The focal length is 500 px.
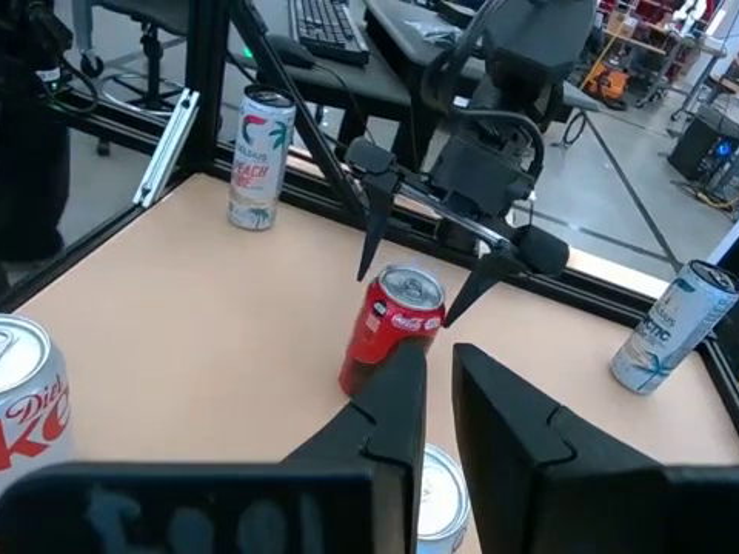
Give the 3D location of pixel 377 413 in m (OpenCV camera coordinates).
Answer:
(0.001, 0.020, 0.071)

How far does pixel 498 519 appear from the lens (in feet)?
0.249

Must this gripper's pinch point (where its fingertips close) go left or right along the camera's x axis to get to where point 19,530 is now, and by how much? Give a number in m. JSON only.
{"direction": "left", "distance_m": 0.041}

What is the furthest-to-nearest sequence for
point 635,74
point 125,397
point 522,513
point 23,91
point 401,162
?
point 635,74
point 401,162
point 23,91
point 125,397
point 522,513

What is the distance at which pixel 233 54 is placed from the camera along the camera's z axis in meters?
0.632

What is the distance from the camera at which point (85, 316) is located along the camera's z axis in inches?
17.35

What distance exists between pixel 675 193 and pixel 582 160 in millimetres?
861

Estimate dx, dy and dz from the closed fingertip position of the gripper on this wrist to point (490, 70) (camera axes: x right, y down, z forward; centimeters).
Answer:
(6.2, -15.3, 21.1)

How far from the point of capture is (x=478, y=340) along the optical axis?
21.81 inches

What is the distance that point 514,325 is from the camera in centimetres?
59.7

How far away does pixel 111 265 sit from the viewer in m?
0.497

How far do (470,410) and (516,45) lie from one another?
0.281m

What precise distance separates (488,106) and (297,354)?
27.3 cm

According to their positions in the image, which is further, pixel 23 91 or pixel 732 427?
pixel 23 91

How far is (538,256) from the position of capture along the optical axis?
1.210 feet

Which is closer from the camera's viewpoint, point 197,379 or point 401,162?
point 197,379

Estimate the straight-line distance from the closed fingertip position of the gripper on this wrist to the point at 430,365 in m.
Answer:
0.404

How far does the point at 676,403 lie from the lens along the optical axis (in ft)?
1.829

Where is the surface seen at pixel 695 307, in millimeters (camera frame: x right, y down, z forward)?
(324, 30, 479)

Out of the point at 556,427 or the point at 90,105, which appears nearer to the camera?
the point at 556,427

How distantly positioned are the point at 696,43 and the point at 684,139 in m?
0.910

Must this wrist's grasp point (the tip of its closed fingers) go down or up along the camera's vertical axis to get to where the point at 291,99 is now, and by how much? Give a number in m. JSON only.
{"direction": "up", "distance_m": 0.216}

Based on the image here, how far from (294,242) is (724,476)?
23.17 inches

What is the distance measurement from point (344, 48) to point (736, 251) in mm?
1854

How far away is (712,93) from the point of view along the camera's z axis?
4.798 m

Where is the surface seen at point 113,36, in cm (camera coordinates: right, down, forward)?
(-162.0, -152.4, 322.7)

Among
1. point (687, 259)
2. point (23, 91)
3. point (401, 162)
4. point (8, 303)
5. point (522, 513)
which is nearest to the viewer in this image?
point (522, 513)
